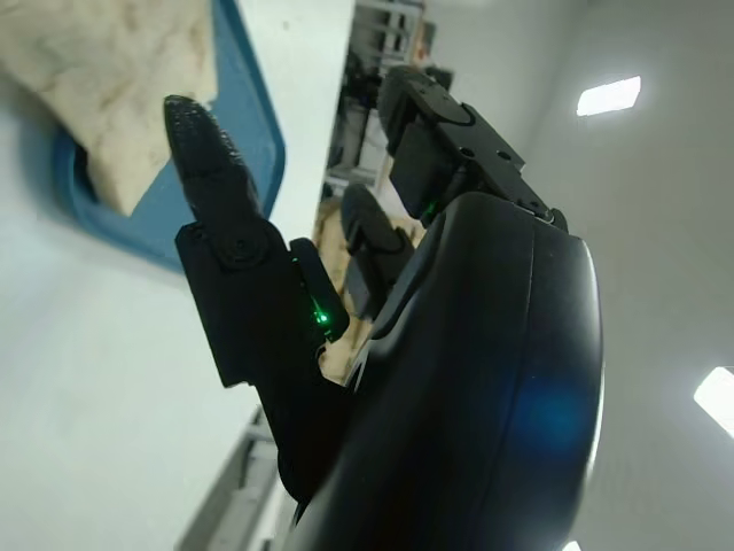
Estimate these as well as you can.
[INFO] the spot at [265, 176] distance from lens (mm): 373
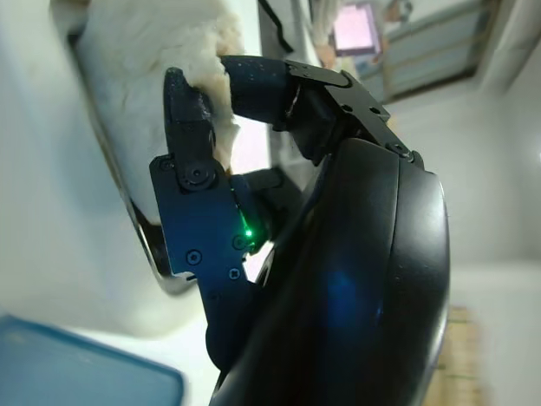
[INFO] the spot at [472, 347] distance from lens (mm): 2639
